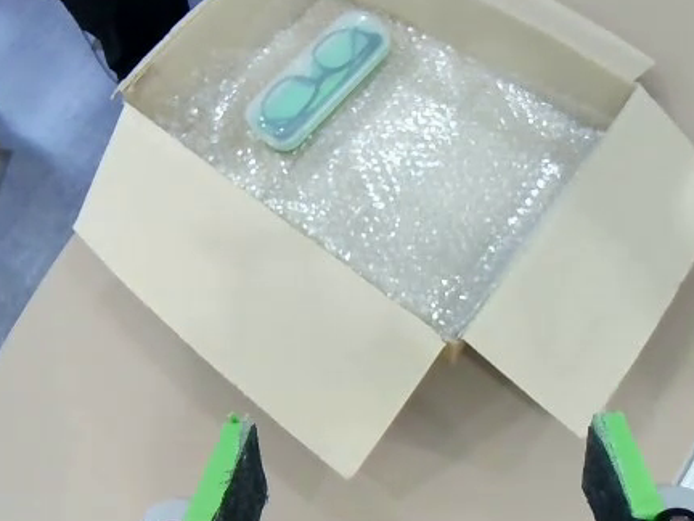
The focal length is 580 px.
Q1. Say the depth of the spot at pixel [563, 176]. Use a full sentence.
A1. The z-distance from the camera to the spot at pixel [563, 176] is 475 millimetres.

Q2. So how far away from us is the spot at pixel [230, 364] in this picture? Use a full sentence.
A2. In this image, the depth of the spot at pixel [230, 364] is roughly 437 millimetres.

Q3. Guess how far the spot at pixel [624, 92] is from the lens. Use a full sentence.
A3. The range from the camera to the spot at pixel [624, 92] is 422 millimetres.

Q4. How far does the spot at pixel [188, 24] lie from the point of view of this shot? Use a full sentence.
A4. The picture puts the spot at pixel [188, 24] at a depth of 493 millimetres.

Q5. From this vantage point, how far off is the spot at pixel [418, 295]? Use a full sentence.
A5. The camera sees the spot at pixel [418, 295] at a depth of 469 millimetres.

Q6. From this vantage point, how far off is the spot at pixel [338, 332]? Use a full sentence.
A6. From the lens, the spot at pixel [338, 332] is about 397 millimetres away.

